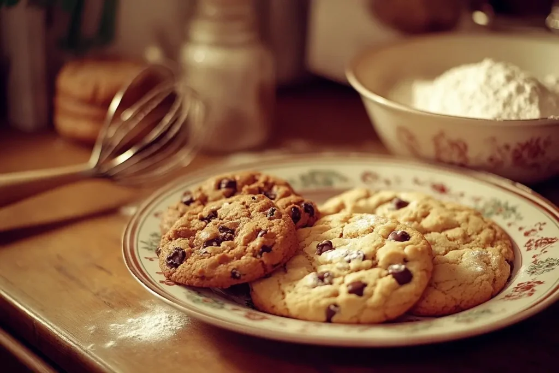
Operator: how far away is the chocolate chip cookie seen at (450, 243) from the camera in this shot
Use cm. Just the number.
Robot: 43.4
